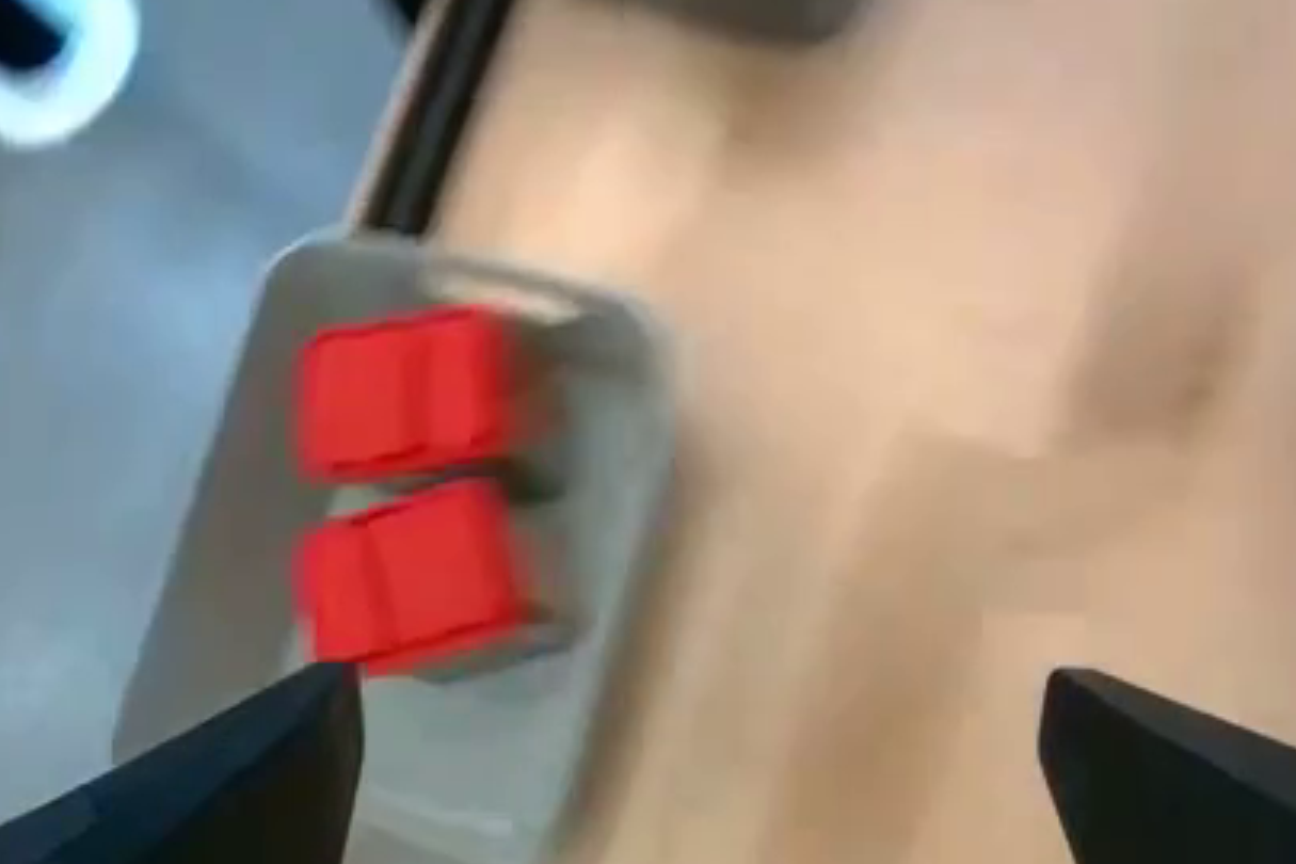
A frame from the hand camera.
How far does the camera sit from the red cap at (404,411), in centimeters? About 30.2 centimeters.
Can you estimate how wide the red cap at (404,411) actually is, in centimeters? About 4.5 centimeters, judging by the image.
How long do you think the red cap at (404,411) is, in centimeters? Roughly 6.5 centimeters.
